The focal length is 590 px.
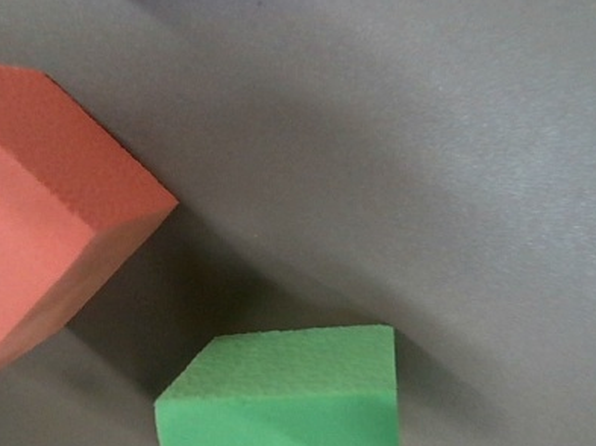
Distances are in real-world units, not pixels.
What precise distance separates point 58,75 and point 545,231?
16.1 cm

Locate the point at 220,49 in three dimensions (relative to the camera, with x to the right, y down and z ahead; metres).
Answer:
(-0.023, -0.053, 0.184)

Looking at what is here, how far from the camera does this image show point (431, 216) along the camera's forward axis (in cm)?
18.4

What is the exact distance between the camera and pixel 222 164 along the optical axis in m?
0.19

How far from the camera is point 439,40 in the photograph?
176mm

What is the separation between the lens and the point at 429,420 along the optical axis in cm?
19.5

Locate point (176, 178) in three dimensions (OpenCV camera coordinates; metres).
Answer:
(-0.039, -0.014, 0.192)

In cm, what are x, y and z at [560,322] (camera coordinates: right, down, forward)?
(8.5, 3.2, 18.4)

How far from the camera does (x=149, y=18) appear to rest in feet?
0.61

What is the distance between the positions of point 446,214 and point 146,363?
11.4cm

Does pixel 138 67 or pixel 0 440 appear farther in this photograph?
pixel 0 440

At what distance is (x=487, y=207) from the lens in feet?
0.60

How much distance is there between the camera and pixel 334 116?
18.3 centimetres

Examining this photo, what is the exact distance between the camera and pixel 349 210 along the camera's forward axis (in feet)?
0.61

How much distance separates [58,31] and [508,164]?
0.14m

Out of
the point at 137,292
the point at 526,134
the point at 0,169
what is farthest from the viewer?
the point at 137,292

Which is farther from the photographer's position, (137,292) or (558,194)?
(137,292)

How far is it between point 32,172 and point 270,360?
0.08 m

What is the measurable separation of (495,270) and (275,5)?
0.11m

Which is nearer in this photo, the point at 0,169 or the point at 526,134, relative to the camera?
the point at 0,169

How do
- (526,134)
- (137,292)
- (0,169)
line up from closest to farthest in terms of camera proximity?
(0,169)
(526,134)
(137,292)

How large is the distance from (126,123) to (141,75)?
0.052 feet

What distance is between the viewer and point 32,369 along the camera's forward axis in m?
0.21
